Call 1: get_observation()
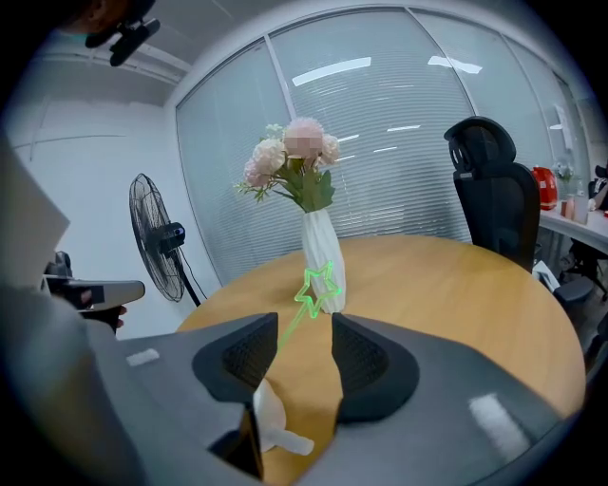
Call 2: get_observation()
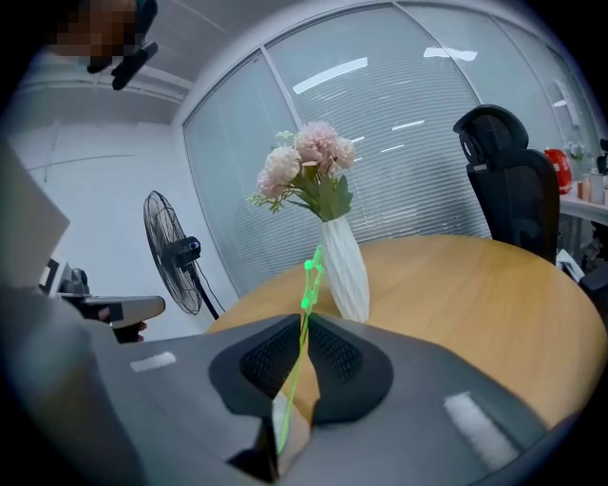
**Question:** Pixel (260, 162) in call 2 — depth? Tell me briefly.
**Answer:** Roughly 0.858 meters from the viewpoint.

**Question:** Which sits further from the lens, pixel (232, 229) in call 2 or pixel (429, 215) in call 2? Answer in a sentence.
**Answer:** That's pixel (232, 229) in call 2.

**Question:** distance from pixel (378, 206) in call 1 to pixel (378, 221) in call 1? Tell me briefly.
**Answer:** ~0.083 meters

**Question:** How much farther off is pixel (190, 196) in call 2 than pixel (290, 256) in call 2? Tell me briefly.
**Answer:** About 0.173 meters further away.

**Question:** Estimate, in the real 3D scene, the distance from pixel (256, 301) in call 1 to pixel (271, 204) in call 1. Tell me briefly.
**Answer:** ~0.649 meters

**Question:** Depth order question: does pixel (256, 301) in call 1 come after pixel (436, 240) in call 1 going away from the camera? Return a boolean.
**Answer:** false

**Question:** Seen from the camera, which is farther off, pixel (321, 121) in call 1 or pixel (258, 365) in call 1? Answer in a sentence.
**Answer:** I'd go with pixel (321, 121) in call 1.

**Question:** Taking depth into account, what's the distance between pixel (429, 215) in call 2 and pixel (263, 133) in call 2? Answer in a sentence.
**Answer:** It's about 1.101 meters.

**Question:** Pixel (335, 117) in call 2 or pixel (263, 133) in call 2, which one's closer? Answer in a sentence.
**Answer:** Pixel (335, 117) in call 2 is closest.

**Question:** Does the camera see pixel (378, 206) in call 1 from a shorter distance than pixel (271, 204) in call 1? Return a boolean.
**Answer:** true

